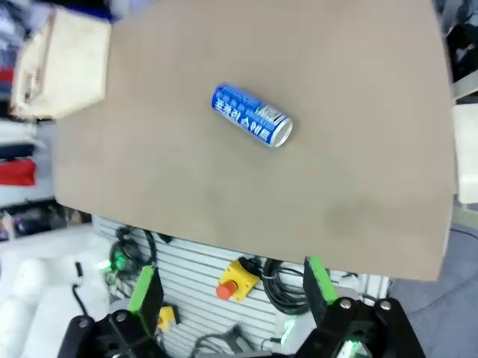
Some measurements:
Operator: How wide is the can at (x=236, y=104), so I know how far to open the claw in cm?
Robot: 5.2 cm.
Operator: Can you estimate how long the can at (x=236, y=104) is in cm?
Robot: 14.0 cm.
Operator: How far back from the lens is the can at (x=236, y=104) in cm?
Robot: 39.6 cm.
